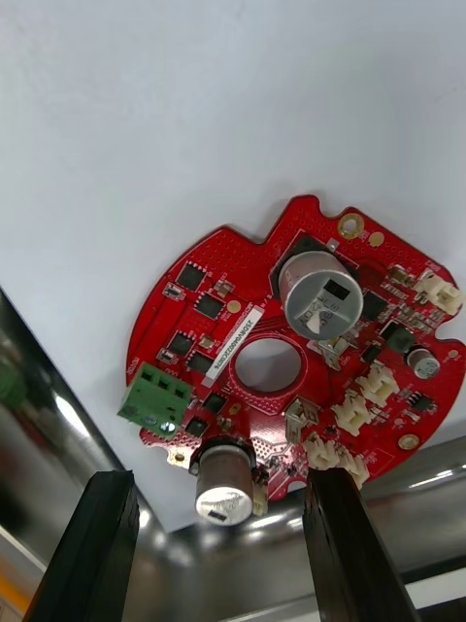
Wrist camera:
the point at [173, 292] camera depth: 9.6 centimeters
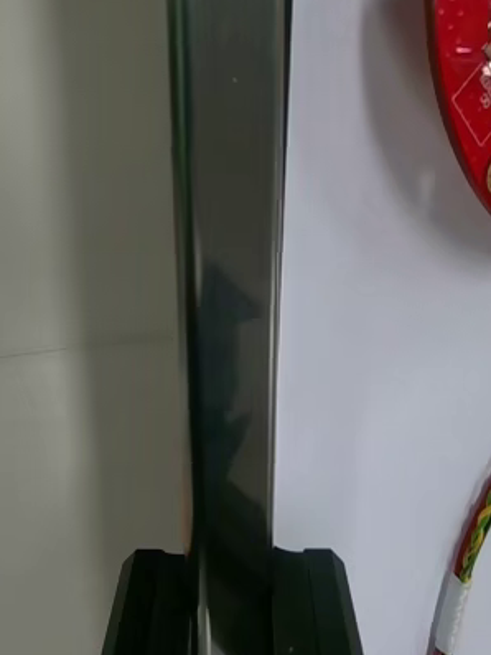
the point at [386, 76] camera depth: 11.9 centimeters
